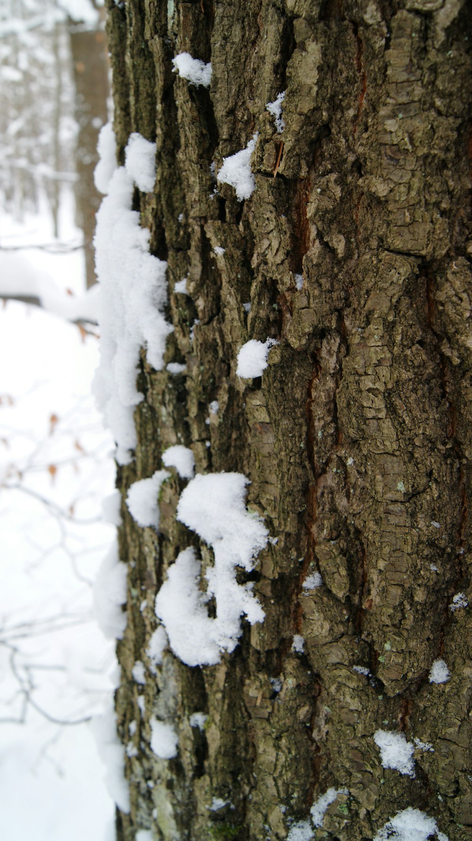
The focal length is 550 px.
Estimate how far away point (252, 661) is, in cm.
37.2
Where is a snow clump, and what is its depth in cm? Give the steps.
Pixel: (125, 308)
Edges: (125, 462), (146, 141)
Size in the image = sqrt((146 - 125)^2 + (462 - 141)^2) = 322 px
Actual size ≈ 23.8 cm
Distance from the camera = focal length * actual size / size in the image = 550 * 23.8 / 322 = 40.7 cm
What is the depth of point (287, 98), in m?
0.306
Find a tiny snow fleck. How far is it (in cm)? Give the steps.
Pixel: (240, 170)
Edges: (236, 197), (256, 132)
Size in the image = sqrt((256 - 236)^2 + (197 - 132)^2) = 68 px
Actual size ≈ 4.1 cm
Distance from the camera = focal length * actual size / size in the image = 550 * 4.1 / 68 = 33.2 cm
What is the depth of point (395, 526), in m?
0.322
